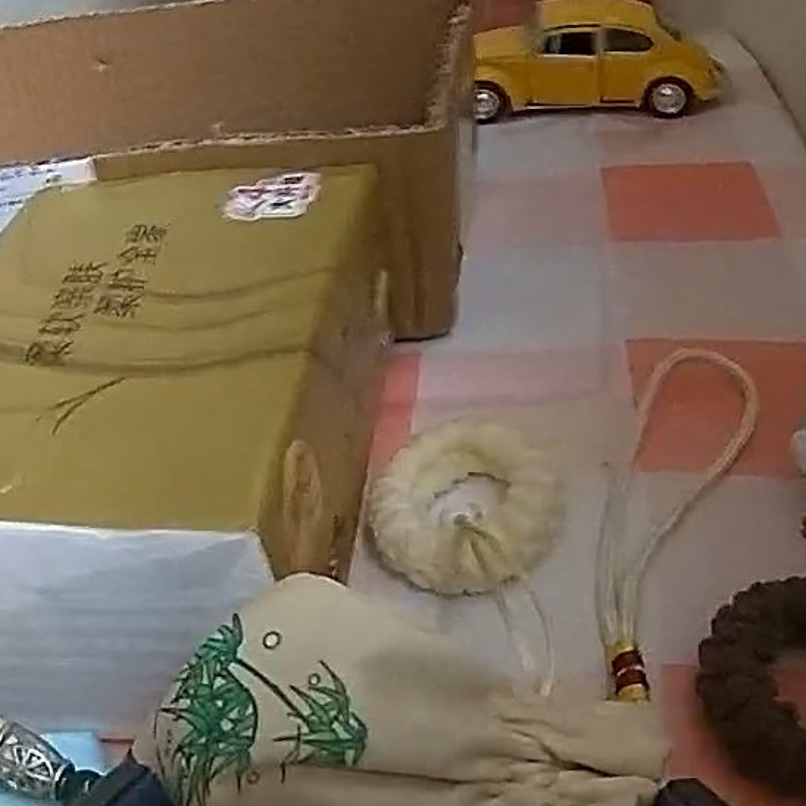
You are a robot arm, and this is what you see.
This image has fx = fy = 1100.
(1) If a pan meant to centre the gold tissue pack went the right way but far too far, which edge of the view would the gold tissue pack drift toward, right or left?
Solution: Right.
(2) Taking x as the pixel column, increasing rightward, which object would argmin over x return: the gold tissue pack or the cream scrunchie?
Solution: The gold tissue pack.
